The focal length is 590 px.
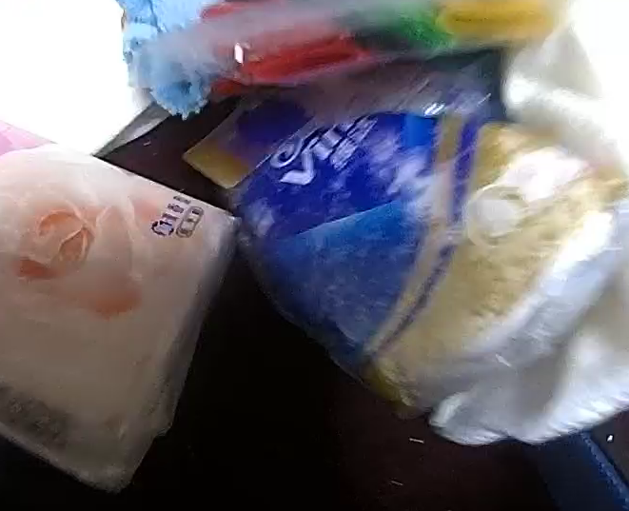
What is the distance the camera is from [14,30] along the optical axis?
123 mm

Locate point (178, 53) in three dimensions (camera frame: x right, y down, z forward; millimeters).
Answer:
(-24, -35, 95)

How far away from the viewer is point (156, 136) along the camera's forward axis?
0.14 meters

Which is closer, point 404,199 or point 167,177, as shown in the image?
point 404,199

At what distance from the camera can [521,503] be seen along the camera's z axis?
0.12 meters

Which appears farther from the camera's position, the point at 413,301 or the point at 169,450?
the point at 169,450

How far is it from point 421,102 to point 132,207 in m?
0.05

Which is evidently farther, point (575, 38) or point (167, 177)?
point (167, 177)

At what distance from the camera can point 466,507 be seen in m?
0.11

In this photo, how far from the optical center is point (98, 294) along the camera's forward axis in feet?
0.29

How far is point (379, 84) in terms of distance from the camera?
0.337ft

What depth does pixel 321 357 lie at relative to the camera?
0.12 meters

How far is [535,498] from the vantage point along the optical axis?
11.6 cm

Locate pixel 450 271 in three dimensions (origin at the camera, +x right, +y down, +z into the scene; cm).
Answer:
(2.0, 0.3, 8.4)

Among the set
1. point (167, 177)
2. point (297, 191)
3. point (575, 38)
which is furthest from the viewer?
point (167, 177)

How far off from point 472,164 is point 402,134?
0.57 inches

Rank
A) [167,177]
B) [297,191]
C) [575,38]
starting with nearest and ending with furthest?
[575,38] → [297,191] → [167,177]

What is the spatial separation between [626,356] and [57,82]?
0.426ft

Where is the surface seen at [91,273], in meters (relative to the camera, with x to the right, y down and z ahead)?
(-0.036, 0.004, 0.091)

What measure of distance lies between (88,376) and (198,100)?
0.05m

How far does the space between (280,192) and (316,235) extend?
0.01m

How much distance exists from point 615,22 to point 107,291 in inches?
3.74

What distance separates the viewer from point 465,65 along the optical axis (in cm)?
9.6
